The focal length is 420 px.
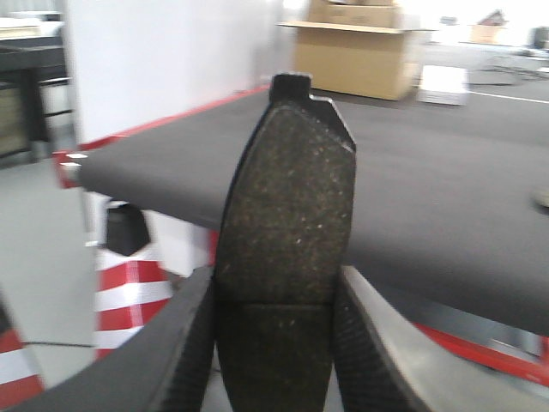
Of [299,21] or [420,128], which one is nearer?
[420,128]

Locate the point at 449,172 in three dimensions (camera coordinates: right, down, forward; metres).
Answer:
(0.397, -0.042, 0.959)

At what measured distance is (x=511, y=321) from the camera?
2.006 ft

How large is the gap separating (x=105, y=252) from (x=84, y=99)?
745 mm

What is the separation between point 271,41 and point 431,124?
0.82 m

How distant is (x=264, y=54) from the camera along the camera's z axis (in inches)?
69.74

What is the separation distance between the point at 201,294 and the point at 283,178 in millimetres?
35

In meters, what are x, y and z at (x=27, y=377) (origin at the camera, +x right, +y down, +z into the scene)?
(-0.531, 0.403, 0.926)

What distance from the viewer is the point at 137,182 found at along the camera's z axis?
917mm

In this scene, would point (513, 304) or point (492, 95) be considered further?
point (492, 95)

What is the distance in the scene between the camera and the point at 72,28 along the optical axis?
4.877ft

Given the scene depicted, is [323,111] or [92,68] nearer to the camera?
[323,111]

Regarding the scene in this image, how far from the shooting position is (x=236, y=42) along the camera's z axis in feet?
5.14

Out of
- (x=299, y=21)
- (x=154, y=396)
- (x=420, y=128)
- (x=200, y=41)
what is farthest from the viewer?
(x=299, y=21)

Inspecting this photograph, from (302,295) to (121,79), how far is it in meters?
1.51

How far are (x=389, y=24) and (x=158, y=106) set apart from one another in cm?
85.9

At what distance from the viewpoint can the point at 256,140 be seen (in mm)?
106

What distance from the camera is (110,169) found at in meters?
0.96

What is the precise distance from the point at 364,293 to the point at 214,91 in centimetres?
148.7

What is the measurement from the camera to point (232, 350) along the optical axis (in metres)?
0.12

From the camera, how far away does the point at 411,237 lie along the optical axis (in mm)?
709

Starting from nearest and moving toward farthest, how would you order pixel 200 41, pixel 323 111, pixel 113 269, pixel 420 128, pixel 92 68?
1. pixel 323 111
2. pixel 113 269
3. pixel 420 128
4. pixel 200 41
5. pixel 92 68

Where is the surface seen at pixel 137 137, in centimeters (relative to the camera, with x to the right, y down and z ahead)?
(-35.6, -14.2, 111.8)
